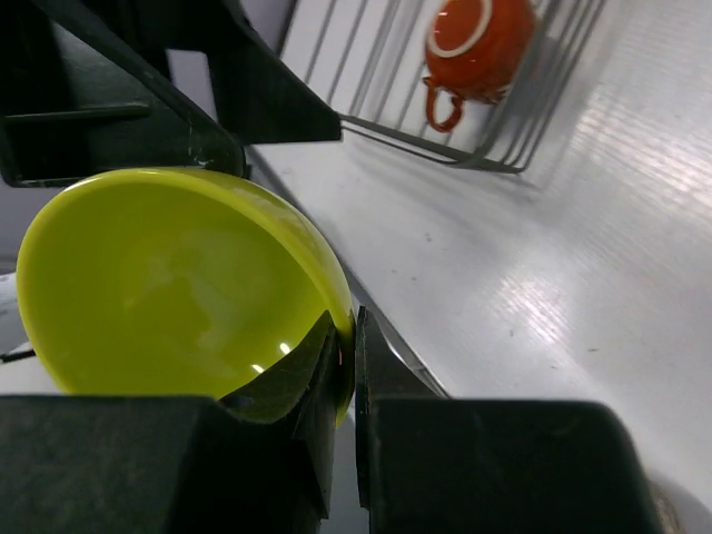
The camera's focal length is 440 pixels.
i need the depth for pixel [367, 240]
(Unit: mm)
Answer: 455
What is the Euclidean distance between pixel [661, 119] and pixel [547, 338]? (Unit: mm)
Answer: 166
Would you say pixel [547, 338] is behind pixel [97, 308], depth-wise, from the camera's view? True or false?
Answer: True
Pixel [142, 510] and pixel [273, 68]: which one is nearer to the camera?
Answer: pixel [142, 510]
